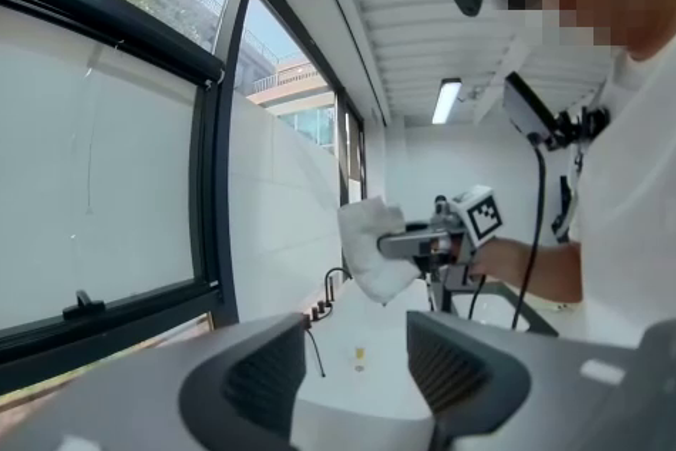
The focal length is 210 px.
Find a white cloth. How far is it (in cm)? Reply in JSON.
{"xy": [363, 221], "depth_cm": 30.4}
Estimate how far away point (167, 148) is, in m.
0.521
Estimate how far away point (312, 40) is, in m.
1.344
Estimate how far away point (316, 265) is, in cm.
137.6
